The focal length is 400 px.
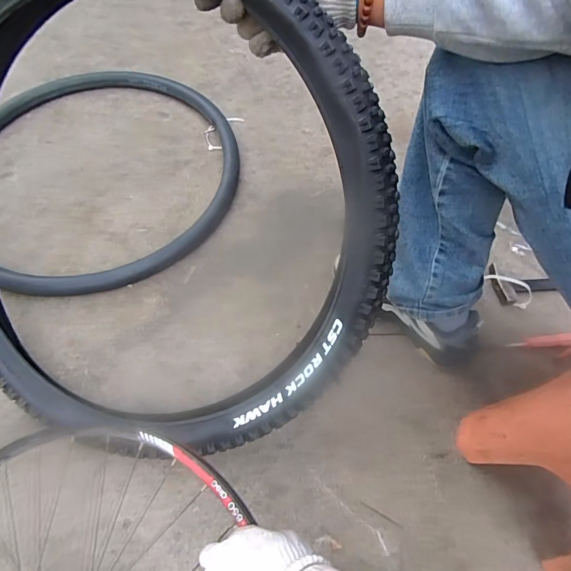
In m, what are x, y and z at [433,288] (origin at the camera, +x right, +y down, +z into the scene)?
(0.228, 0.003, 0.626)

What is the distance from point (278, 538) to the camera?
416 millimetres

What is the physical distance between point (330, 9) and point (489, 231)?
363 millimetres

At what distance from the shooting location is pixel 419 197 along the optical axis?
0.59 m

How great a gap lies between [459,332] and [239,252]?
1.419 ft

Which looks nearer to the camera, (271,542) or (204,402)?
(271,542)

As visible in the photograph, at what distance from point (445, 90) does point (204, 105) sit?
0.70m

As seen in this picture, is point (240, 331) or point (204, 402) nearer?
point (204, 402)

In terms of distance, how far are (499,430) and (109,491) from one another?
1.881 feet

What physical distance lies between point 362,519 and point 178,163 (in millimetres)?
803

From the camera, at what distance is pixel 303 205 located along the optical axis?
885 mm

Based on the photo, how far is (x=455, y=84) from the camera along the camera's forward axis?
45.7 centimetres

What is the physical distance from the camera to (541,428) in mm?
512

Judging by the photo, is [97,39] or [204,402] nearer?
[204,402]

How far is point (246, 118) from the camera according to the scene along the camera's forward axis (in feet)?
3.34

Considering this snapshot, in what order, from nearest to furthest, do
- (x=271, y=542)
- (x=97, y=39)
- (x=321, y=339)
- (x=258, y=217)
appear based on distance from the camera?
(x=271, y=542), (x=321, y=339), (x=258, y=217), (x=97, y=39)

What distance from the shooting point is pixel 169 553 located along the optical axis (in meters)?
0.59

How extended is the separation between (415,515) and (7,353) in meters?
0.67

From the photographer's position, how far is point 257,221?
85.7cm

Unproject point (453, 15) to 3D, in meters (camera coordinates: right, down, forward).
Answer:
(0.168, -0.270, 0.387)

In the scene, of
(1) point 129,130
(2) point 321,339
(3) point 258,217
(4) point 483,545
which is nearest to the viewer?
(2) point 321,339

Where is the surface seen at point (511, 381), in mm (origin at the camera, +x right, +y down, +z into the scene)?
(394, 164, 717)

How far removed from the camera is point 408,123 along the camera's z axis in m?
1.03
